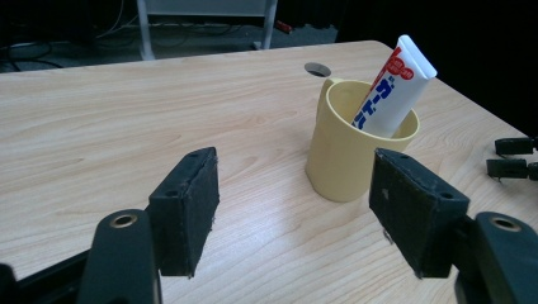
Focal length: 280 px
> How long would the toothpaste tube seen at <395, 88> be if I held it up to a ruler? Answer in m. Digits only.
0.07
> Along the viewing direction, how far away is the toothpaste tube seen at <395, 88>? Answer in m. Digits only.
0.21
